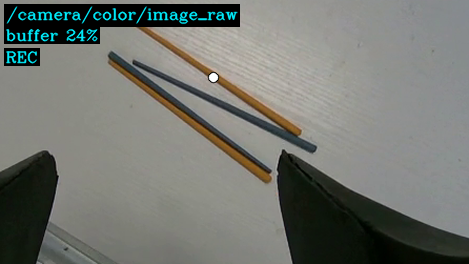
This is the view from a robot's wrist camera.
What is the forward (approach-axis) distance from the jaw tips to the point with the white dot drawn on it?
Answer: About 0.190 m.
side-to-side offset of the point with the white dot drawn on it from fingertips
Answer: I'd say 0.034 m to the right.
